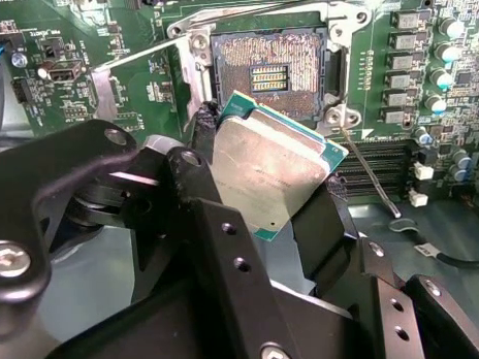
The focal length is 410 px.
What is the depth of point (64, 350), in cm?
6.0
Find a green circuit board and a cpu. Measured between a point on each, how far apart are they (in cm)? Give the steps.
Green circuit board: pixel (443, 108), depth ≈ 22.2 cm
Cpu: pixel (267, 163), depth ≈ 14.1 cm
Difference in the image plane ≈ 10.9 cm
Depth difference = 22.2 - 14.1 = 8.1 cm
Distance = √(difference in the image plane² + depth difference²) = √(10.9² + 8.1²) = 13.6 cm
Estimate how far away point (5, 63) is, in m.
0.220
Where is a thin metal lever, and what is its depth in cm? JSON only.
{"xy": [371, 174], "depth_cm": 25.1}
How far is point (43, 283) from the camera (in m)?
0.064
